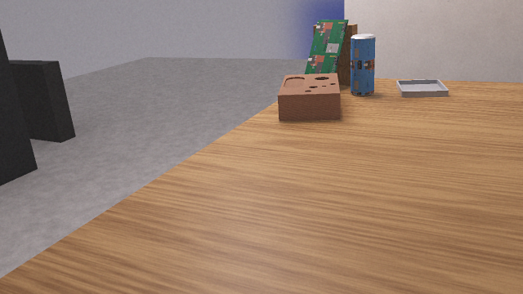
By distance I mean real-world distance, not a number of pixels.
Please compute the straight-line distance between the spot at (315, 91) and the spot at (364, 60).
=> 185 mm
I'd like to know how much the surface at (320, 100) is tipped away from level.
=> 90°
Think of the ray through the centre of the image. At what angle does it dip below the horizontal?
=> 21°
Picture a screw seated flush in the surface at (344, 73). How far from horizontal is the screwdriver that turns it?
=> 0°
